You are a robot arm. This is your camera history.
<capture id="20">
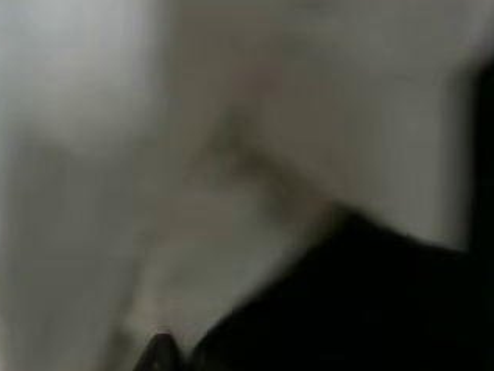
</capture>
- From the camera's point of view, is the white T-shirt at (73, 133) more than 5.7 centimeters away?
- yep
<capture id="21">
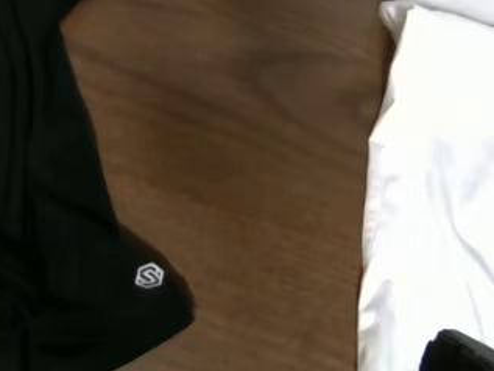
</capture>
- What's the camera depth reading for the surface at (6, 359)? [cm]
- 29.3 centimeters
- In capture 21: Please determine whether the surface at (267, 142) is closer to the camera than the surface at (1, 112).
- nope
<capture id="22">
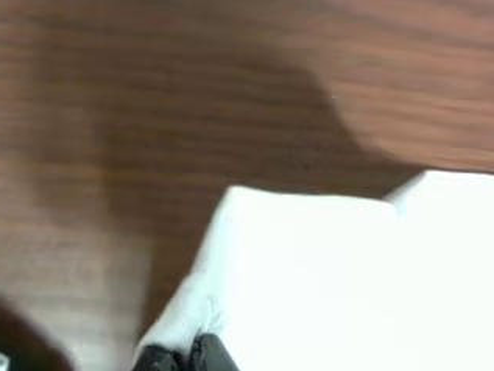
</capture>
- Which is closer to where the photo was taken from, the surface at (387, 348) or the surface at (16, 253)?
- the surface at (16, 253)
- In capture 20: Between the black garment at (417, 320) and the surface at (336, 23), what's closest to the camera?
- the surface at (336, 23)
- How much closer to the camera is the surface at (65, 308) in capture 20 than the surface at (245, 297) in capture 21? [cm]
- 22.6 centimeters
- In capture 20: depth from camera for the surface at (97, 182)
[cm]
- 12.0 centimeters
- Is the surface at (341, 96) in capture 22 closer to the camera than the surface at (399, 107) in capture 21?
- yep
